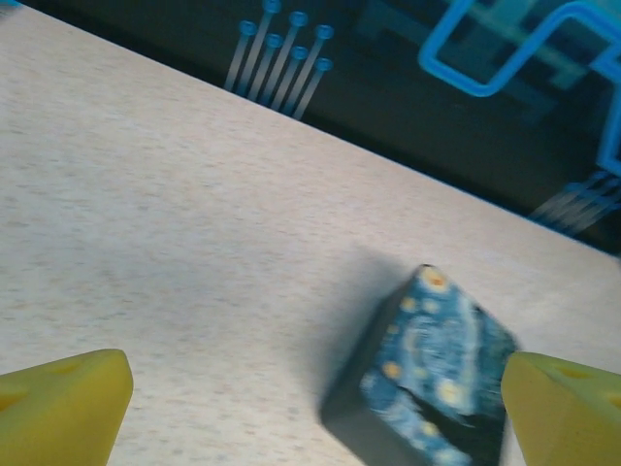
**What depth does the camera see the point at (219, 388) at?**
30 centimetres

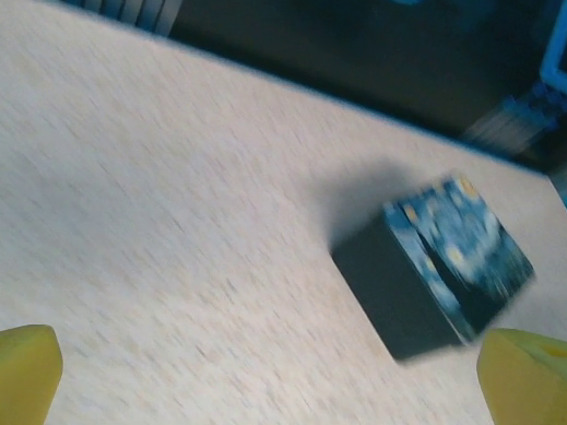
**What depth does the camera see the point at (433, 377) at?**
40 centimetres

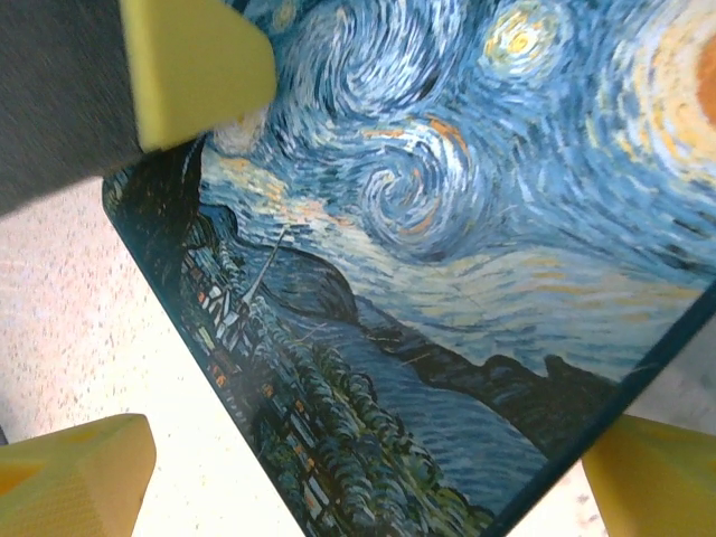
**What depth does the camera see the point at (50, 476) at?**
7 centimetres

